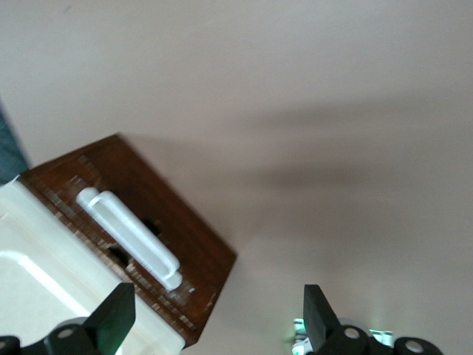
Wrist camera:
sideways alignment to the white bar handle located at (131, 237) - 15.0 cm left.
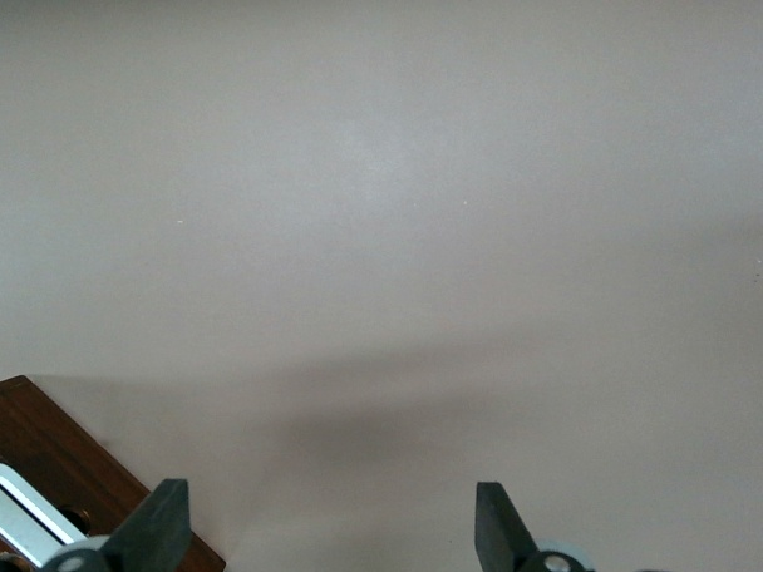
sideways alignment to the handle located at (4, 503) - 31.7 cm left.
